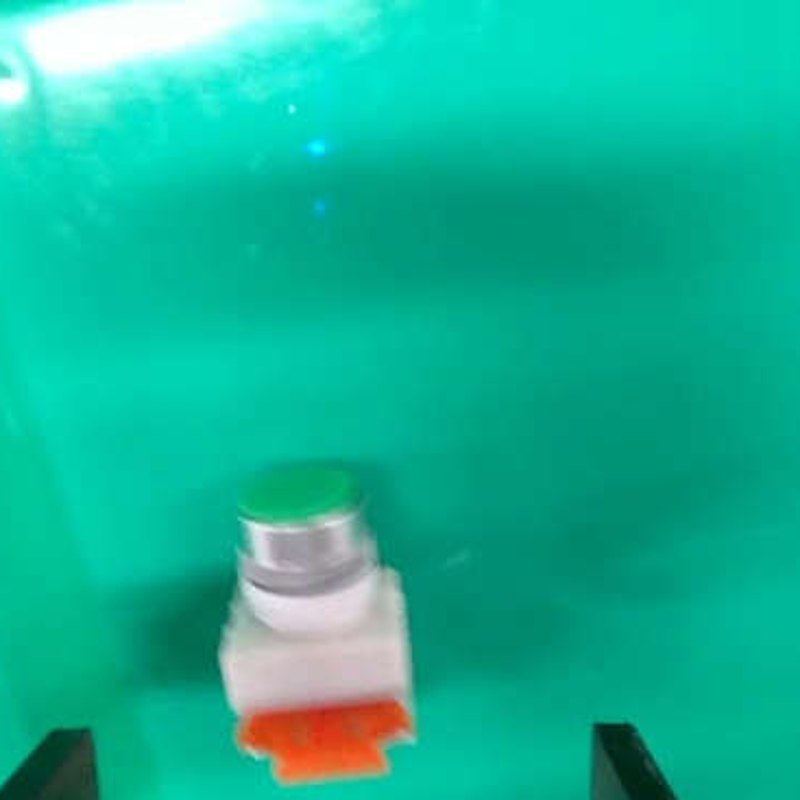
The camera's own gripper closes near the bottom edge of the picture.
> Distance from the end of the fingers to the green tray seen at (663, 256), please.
0.123 m
